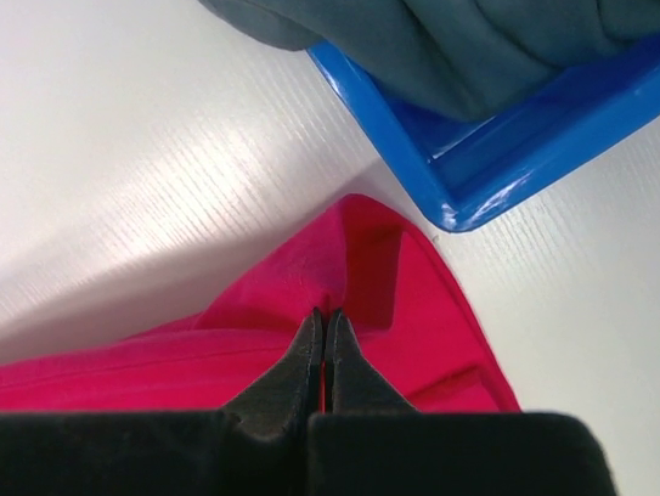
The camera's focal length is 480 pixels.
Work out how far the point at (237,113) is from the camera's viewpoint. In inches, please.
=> about 9.3 in
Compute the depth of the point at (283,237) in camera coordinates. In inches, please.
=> about 10.0 in
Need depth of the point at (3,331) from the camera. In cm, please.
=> about 29.4 cm
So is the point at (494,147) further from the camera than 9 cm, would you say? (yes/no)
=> yes
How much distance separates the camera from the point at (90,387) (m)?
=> about 0.272 m
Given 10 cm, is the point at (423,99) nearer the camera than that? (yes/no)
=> no
